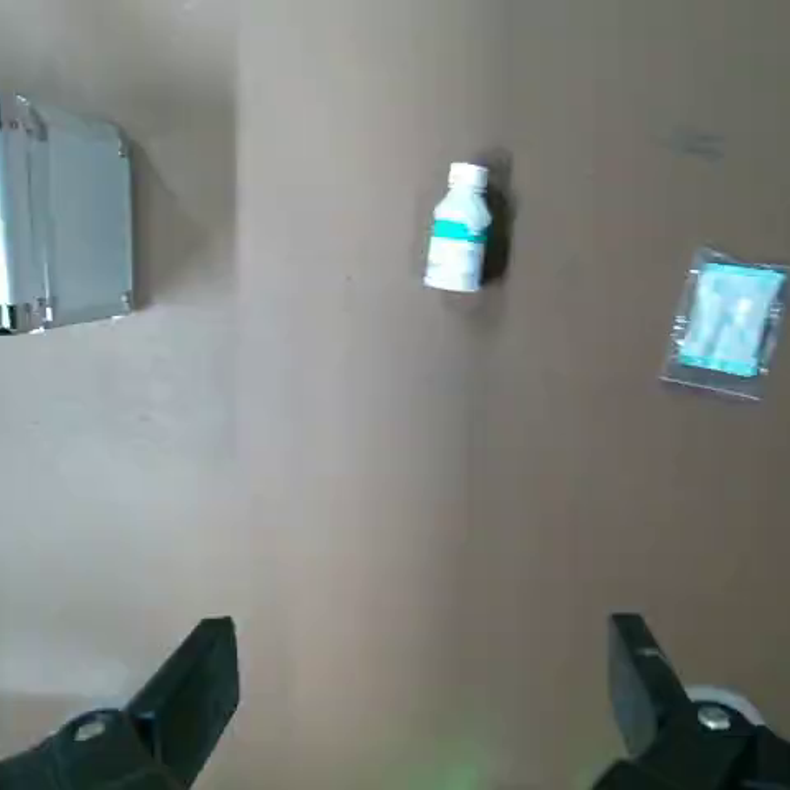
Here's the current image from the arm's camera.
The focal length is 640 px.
**What is the current distance between the fingertips and the disinfectant?
(A) 39.8 centimeters
(B) 120.3 centimeters
(C) 69.2 centimeters
(D) 22.9 centimeters**
A

